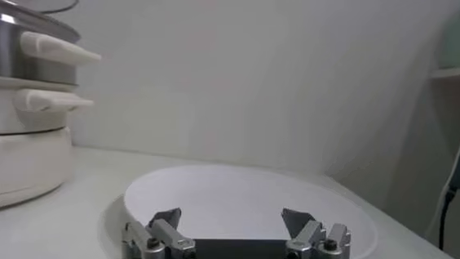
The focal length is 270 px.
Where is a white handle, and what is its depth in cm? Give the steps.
Pixel: (42, 46)
Edge pixels: (20, 41), (100, 59)
Span in the image = √((100 − 20)² + (59 − 41)²) = 82 px
Real span ≈ 9.3 cm
Depth = focal length × real span ÷ span in the image = 270 × 9.3 ÷ 82 = 30.6 cm
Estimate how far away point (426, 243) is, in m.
0.376
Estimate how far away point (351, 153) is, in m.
0.725
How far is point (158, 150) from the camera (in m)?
0.686
